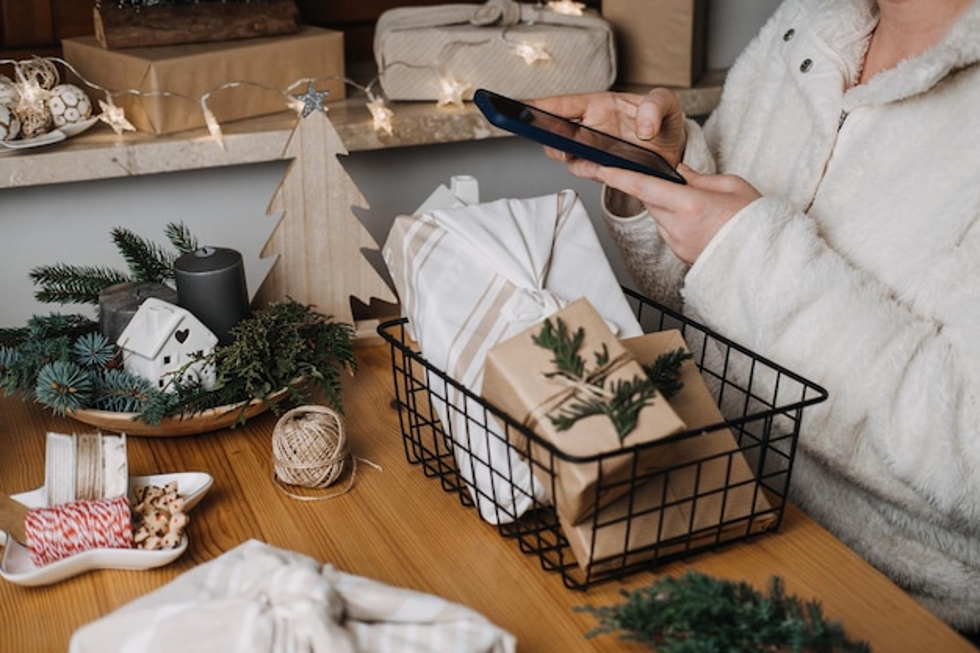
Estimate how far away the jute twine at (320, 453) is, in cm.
100.1
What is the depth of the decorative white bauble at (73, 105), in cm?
143.0
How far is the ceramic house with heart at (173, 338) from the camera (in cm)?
107.1
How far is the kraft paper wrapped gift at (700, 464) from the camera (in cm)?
87.3
